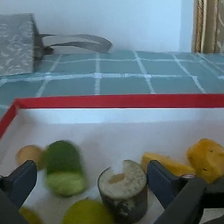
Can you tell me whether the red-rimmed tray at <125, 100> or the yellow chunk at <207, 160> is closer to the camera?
the yellow chunk
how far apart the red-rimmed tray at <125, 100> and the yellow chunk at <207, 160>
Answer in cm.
12.4cm
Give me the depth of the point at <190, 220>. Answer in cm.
7.3cm
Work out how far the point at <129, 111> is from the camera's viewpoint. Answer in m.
0.282m
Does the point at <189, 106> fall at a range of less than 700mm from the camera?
yes
